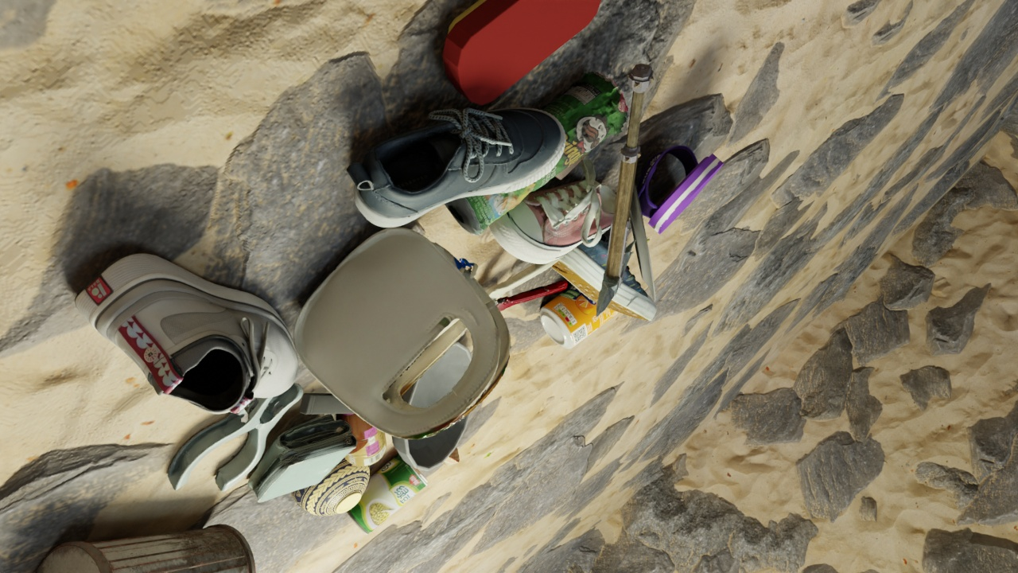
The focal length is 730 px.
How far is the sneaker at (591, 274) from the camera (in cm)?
105.4
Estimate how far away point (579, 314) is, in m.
1.115
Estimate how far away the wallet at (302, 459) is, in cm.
90.5
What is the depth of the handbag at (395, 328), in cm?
76.0
